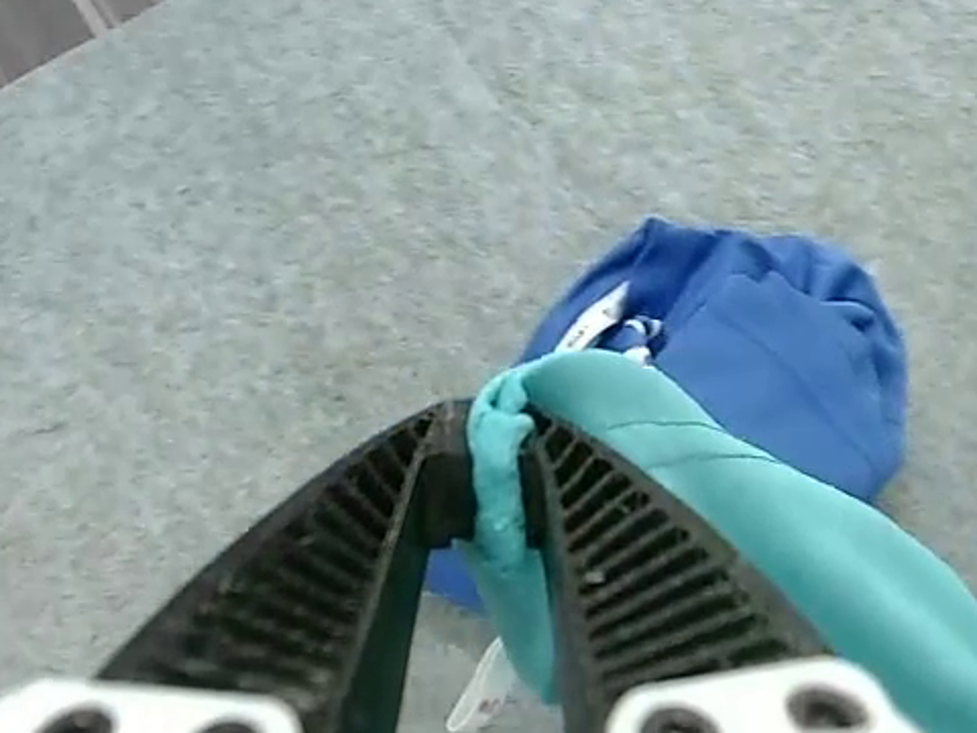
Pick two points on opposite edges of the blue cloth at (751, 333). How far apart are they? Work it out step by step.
Real size ≈ 12.8 cm
Opposite edges: (590, 269), (904, 395)
Apparent size = √((904 − 590)² + (395 − 269)²) = 338 px
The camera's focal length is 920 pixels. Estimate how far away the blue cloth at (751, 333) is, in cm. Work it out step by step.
Depth = focal length × real size / apparent size = 920 × 12.8 / 338 = 34.8 cm
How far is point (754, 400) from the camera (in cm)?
31.6
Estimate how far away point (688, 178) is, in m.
0.415
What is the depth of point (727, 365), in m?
0.324
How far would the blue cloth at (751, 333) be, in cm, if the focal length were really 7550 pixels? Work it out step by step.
Depth = focal length × real size / apparent size = 7550 × 12.8 / 338 = 285.9 cm
